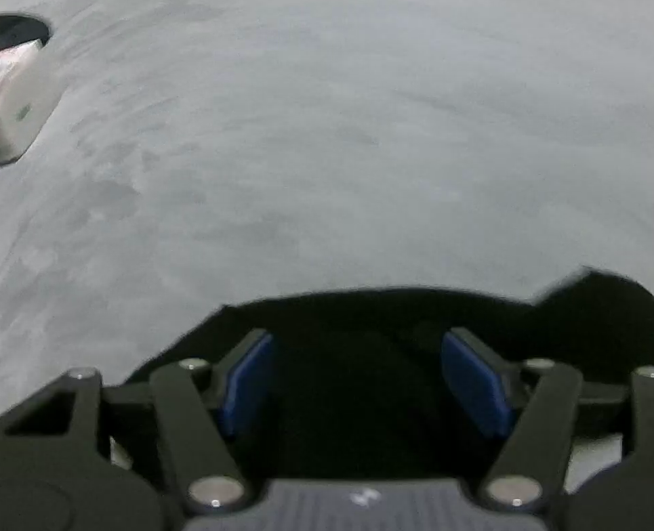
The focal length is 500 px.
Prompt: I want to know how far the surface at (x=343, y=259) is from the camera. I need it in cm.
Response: around 24.1 cm

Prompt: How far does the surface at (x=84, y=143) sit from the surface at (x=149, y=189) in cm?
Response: around 9.2 cm

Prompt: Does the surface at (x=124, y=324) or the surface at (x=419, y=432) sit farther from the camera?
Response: the surface at (x=124, y=324)

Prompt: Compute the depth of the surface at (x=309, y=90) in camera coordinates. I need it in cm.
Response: around 33.4 cm

